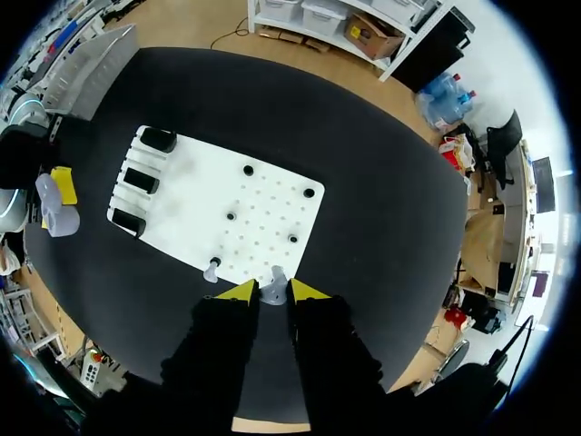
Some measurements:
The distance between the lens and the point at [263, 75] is 25.0 cm.
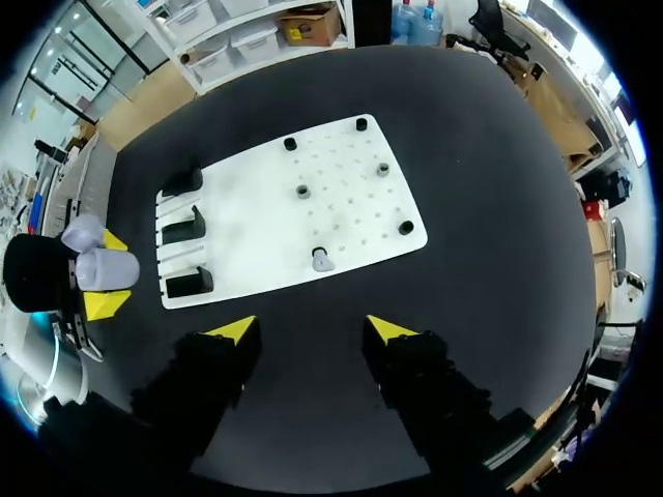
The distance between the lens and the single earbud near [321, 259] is 16.2 cm.
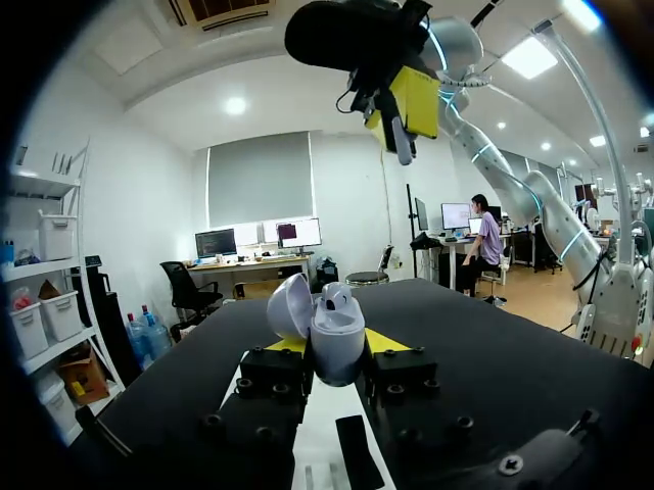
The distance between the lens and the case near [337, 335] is 8.8 cm.
